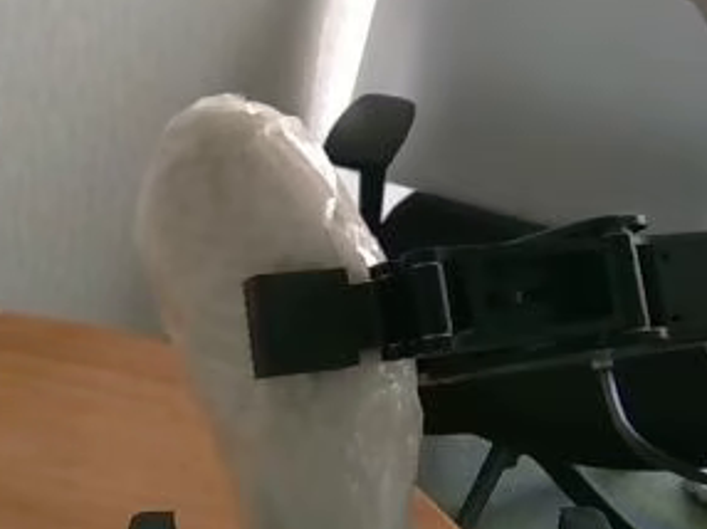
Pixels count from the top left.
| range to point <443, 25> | 1.35 meters |
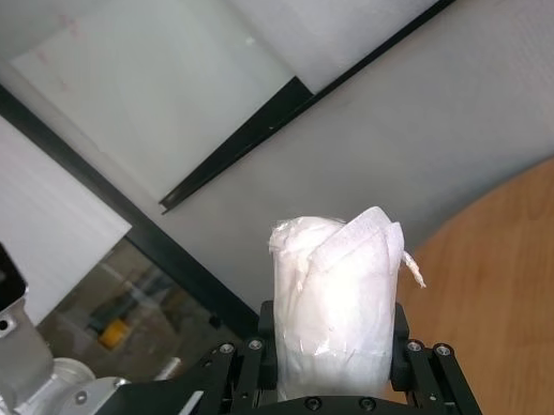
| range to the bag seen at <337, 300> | 0.13 meters |
